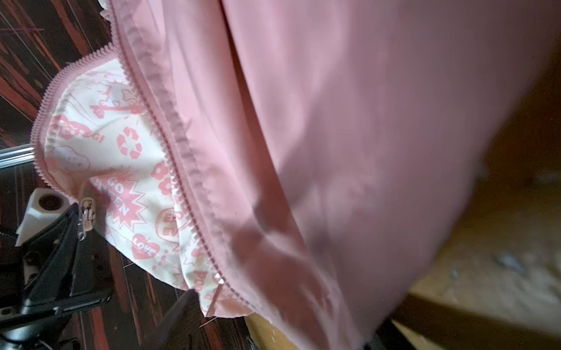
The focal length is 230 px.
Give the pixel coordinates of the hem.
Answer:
(226, 304)

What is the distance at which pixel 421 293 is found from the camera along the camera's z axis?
64 mm

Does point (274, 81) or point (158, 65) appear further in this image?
point (158, 65)

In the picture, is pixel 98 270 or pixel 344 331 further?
pixel 98 270

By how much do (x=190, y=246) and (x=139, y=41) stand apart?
0.14 metres

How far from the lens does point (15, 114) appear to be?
0.59m

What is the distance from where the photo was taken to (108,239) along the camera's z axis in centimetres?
20.8

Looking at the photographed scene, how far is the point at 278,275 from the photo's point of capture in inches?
3.78

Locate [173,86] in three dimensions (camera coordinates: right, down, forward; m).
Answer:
(-0.053, -0.041, 0.111)

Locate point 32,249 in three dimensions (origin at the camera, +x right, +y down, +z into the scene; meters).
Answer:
(-0.227, 0.063, 0.204)

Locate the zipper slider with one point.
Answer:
(87, 213)

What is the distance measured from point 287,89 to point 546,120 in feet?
0.16

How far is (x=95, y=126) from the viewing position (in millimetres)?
183

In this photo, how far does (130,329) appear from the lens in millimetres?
603

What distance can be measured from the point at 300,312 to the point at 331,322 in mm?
13

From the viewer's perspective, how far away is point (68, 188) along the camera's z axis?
0.19 m

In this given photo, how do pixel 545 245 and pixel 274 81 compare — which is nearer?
pixel 545 245

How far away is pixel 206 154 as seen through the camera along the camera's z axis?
110 mm

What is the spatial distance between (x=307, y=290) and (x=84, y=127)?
208 millimetres
